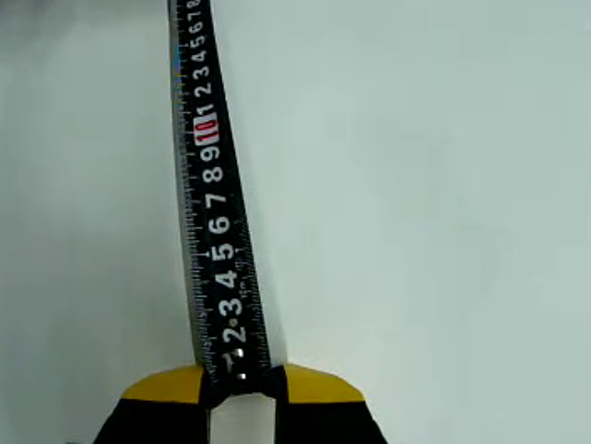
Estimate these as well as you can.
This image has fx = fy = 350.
Question: Estimate how far from the lens the surface at (12, 32) is. Answer in centimeters. Format: JSON
Answer: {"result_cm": 14}

Question: how much behind the blade near (209, 169) is the surface at (468, 266)
Answer in centimeters. Format: JSON
Answer: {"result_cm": 3}

Question: Q: distance between the surface at (12, 32) and the blade near (209, 169)? Answer in centimeters. Format: JSON
Answer: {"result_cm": 17}

Question: Camera distance of the surface at (351, 164)? Answer in centimeters. Format: JSON
Answer: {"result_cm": 15}

Question: How far from the camera would you say the surface at (364, 359) is? Answer in centimeters. Format: JSON
Answer: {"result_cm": 14}

Question: How far from the camera would you say the surface at (85, 5) is? Answer in centimeters. Format: JSON
Answer: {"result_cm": 15}

Question: The surface at (95, 19) from the surface at (468, 266), distance? Answer in centimeters. Format: JSON
Answer: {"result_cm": 23}

